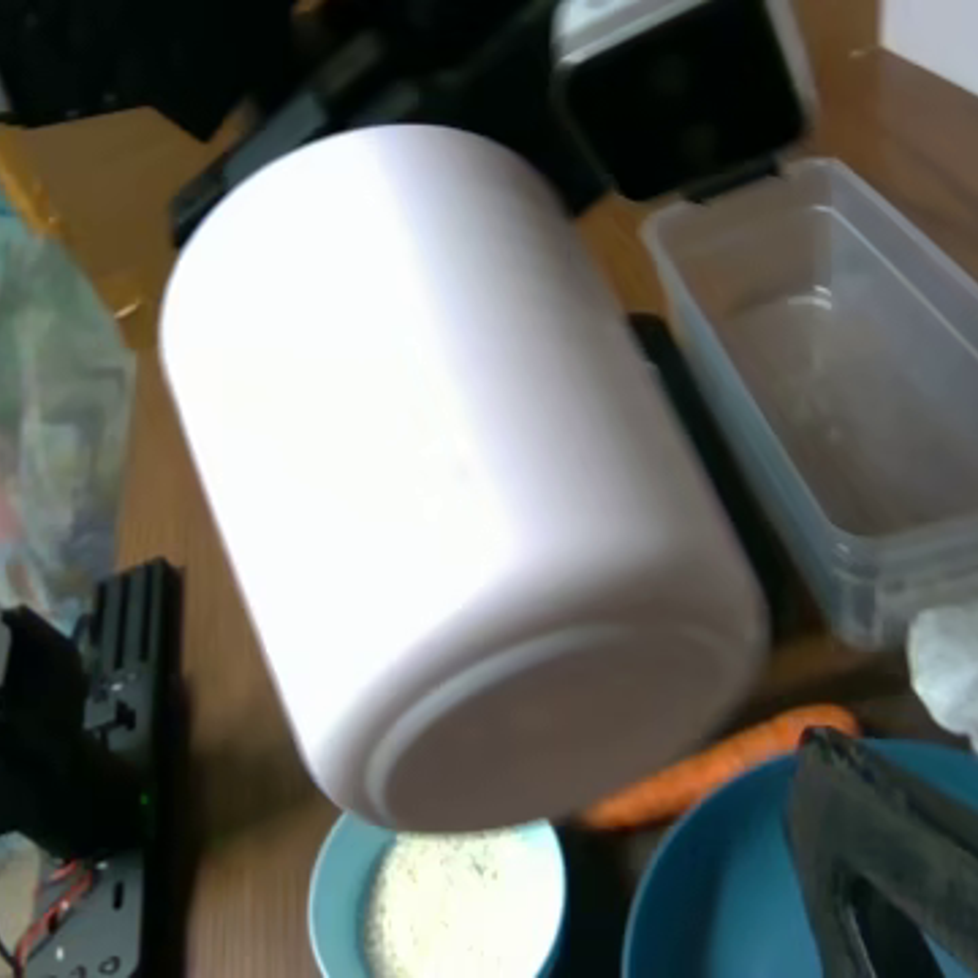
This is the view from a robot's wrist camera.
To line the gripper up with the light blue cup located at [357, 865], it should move 2 centimetres left and 28 centimetres down.
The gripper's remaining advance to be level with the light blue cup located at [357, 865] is 25 centimetres.
